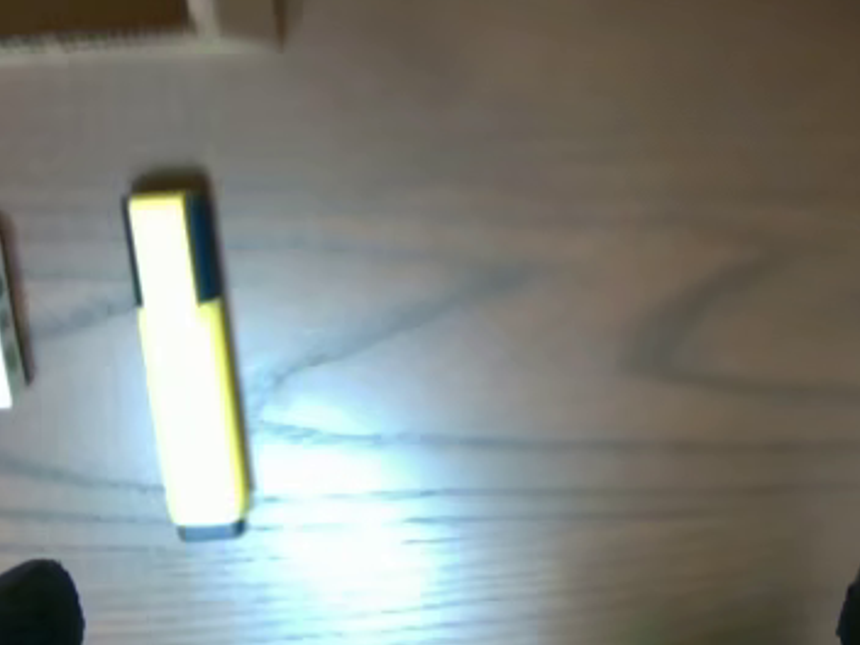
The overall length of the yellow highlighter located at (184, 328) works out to 11.3 centimetres.
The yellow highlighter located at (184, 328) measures 2.6 centimetres across.
